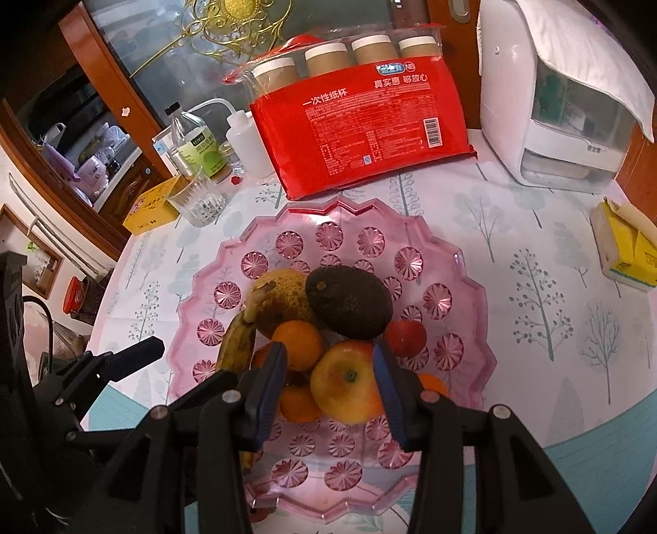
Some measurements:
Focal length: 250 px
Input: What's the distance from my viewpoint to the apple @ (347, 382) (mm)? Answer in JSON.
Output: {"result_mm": 163}
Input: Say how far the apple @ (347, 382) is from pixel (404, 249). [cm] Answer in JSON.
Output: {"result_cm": 12.3}
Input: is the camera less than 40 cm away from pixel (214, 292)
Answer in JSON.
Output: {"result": true}
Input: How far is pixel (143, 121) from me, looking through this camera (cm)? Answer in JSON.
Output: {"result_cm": 37.4}
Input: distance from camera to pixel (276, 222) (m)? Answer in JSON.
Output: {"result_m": 0.248}
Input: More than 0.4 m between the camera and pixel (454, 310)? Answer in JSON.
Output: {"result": false}
